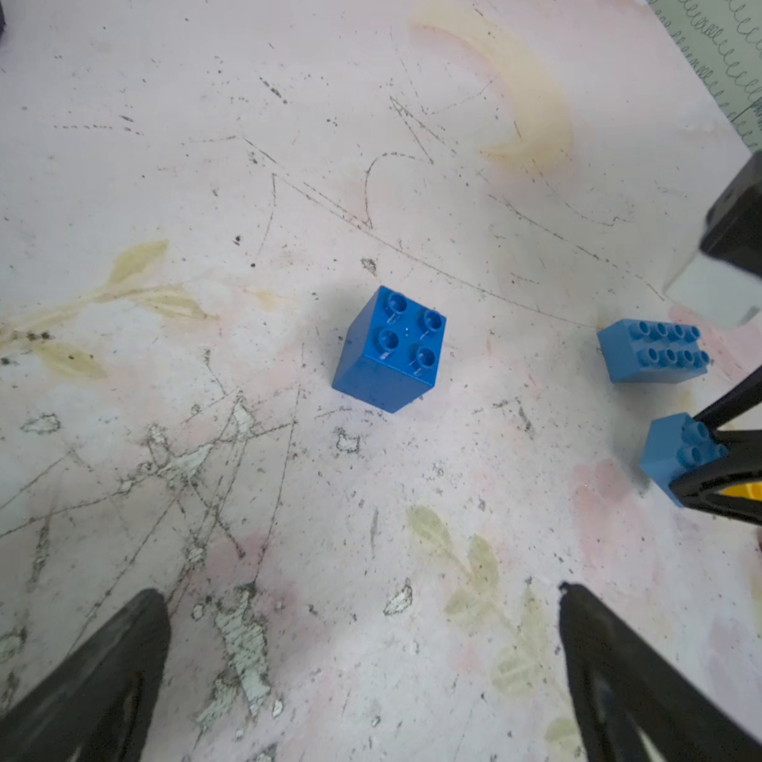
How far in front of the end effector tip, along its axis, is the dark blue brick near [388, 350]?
8.2 centimeters
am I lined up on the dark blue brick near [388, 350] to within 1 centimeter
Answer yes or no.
no
